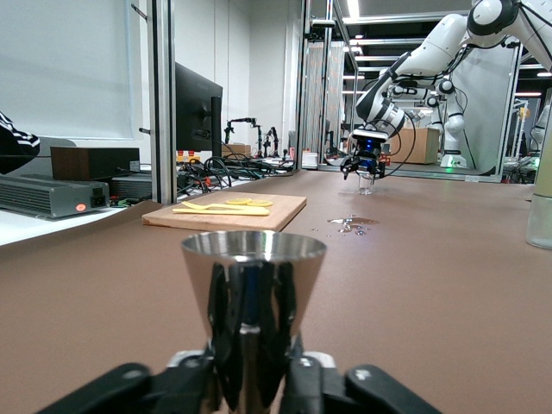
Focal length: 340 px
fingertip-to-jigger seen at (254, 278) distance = 8.1 cm
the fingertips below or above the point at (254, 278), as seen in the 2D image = below
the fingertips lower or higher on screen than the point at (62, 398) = higher
